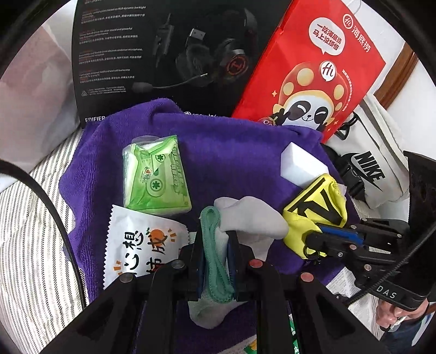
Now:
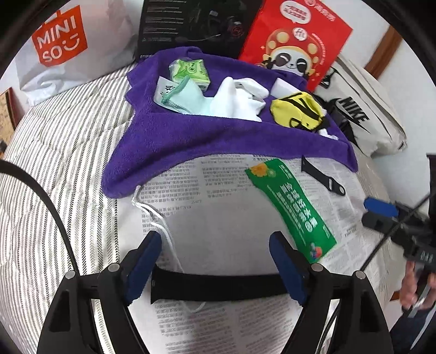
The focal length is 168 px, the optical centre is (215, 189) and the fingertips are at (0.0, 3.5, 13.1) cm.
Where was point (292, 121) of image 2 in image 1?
[307, 249]
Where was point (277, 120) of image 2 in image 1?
[288, 243]
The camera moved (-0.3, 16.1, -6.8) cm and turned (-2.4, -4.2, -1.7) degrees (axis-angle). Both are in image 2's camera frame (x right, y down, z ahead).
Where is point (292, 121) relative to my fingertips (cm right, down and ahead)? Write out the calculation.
In image 1: (307, 249)
Lens distortion: too large to triangulate
Estimated depth ≈ 20.9 cm
Right of the camera ≈ 11.1 cm
Down from the camera ≈ -9.7 cm
Offset = (right, down, depth) - fingertips = (11.1, -9.7, 20.9) - (0.0, 3.5, 13.1) = (11.1, -13.2, 7.8) cm
Between the fingers? no
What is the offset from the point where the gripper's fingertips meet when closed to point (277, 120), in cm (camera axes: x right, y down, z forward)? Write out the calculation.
In image 1: (288, 243)
Lens distortion: too large to triangulate
Estimated depth ≈ 22.5 cm
Right of the camera ≈ 9.3 cm
Down from the camera ≈ -10.3 cm
Offset = (right, down, depth) - fingertips = (9.3, -10.3, 22.5) - (0.0, 3.5, 13.1) = (9.3, -13.8, 9.4) cm
Between the fingers? no
